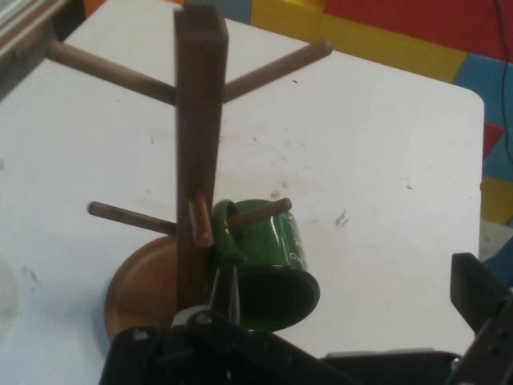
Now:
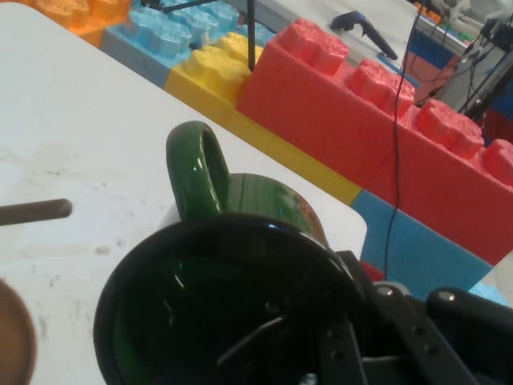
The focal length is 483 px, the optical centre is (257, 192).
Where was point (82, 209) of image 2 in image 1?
[247, 166]
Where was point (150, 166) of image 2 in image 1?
[281, 110]
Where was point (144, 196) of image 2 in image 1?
[287, 139]
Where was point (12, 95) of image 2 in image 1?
hidden
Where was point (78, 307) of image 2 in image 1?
hidden
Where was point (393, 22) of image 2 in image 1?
out of view
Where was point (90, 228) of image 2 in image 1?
[259, 179]
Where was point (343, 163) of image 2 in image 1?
[443, 33]
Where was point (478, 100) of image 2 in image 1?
out of view
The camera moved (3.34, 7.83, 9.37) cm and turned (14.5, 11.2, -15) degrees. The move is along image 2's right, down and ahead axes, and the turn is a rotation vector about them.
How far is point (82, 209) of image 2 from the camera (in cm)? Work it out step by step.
Same point in image 1: (247, 166)
Lens distortion: small
With the camera's turn undone = (247, 166) rotated by (-14.5, -11.2, 15) degrees = (141, 275)
Disparity in y = 275 - 209 = 66 px
Pixels from centre = 275 - 192 = 83 px
Depth = (focal length * move down - pixels from centre * move ahead) / disparity = (483 * 7.83 - 83 * 9.37) / 66 = (3781.89 - 777.71) / 66 = 3004.18 / 66 = 45.5 cm
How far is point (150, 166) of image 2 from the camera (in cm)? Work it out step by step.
Same point in image 1: (281, 110)
Lens distortion: small
With the camera's turn undone = (281, 110) rotated by (-14.5, -11.2, 15) degrees = (191, 229)
Disparity in y = 229 - 166 = 63 px
Pixels from centre = 229 - 192 = 37 px
Depth = (focal length * move down - pixels from centre * move ahead) / disparity = (483 * 7.83 - 37 * 9.37) / 63 = (3781.89 - 346.69) / 63 = 3435.2 / 63 = 54.5 cm
